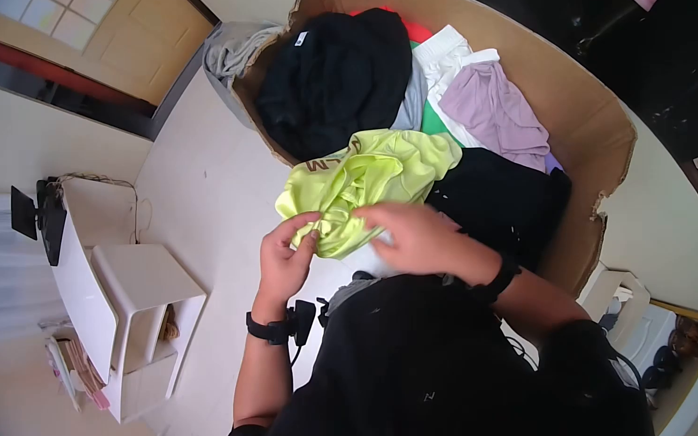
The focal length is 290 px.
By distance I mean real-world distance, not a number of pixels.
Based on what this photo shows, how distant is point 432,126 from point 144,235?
2106mm

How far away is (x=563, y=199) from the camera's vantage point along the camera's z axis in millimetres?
559

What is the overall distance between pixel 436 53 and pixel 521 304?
53.7 cm

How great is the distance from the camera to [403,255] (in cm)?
33.0

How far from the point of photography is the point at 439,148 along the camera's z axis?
528 millimetres

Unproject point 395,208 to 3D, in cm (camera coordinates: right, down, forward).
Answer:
(5.4, -1.1, 33.6)

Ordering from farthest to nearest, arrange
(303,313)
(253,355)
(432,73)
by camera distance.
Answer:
(432,73), (303,313), (253,355)

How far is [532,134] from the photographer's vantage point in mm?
563

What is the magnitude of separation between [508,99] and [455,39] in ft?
0.595

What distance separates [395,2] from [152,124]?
2.068 meters

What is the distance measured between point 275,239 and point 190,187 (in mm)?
1617

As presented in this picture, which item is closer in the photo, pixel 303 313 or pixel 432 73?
pixel 303 313

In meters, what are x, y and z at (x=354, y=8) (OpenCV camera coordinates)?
(0.001, -0.581, 0.648)

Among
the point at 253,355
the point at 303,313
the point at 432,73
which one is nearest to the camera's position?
the point at 253,355

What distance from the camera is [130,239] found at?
5.863 ft

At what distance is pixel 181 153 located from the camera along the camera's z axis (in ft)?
5.575

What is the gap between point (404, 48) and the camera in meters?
0.521

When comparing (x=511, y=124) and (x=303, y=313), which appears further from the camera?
(x=511, y=124)

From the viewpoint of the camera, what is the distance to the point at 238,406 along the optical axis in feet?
1.106

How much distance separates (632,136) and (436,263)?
1.615 feet

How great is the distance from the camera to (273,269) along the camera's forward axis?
355 mm

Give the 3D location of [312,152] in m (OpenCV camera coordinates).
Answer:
(-0.074, -0.129, 0.558)

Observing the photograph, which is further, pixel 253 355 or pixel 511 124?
pixel 511 124
